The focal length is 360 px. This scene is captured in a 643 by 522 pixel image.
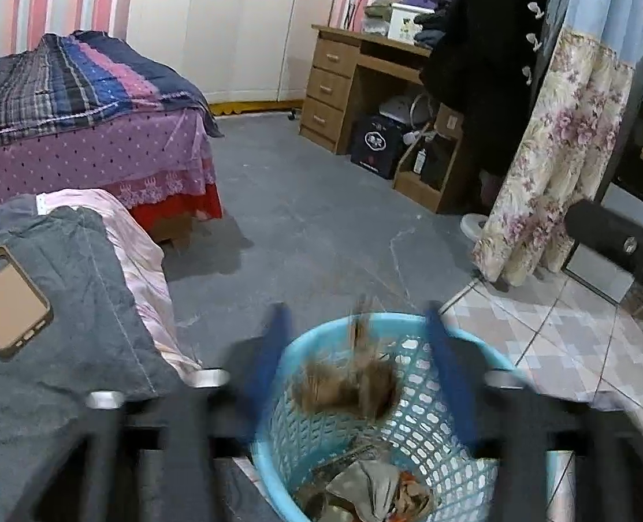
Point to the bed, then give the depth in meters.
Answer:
(65, 353), 0.233 meters

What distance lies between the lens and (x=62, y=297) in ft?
0.882

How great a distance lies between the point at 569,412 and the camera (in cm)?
7.1

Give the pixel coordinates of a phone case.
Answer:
(5,298)

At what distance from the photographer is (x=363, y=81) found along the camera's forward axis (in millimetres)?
1810

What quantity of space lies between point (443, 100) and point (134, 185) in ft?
3.863

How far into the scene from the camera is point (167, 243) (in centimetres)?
114.8

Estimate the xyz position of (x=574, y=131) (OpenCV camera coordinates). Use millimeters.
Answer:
(790, -391, 860)

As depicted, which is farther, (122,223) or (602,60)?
(602,60)

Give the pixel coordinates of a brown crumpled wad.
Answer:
[345,386]

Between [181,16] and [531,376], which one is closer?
[531,376]

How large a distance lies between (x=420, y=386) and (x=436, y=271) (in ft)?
3.189

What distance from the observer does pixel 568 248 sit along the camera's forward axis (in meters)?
1.205

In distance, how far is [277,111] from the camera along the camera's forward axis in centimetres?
259.9

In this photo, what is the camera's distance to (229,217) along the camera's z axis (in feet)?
4.413

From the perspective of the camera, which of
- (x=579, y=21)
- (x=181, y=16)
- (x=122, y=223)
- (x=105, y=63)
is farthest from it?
(x=181, y=16)

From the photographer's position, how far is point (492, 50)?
1.013 meters

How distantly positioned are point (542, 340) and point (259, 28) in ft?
8.159

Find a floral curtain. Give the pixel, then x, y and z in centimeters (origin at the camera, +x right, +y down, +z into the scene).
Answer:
(545,168), at (69.7, -27.9, 93.2)

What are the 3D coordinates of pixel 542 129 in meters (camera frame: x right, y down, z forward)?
(0.681, -0.399, 0.897)

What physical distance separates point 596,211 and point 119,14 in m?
2.835

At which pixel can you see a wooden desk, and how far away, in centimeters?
(355, 87), 181.9 centimeters

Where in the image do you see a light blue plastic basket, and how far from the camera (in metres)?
(459,500), 0.310 metres
